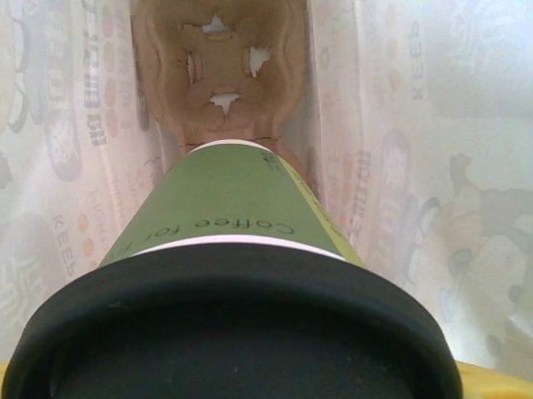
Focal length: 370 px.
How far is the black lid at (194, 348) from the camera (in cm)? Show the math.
Physical span ~ 6.8 cm
Edges: (17, 348), (447, 348)
Span in the image = 447 - 17 = 430 px
Depth = focal length * physical span / span in the image = 370 * 6.8 / 430 = 5.9 cm
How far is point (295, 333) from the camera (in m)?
0.055
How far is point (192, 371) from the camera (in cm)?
5.1
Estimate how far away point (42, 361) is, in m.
0.061
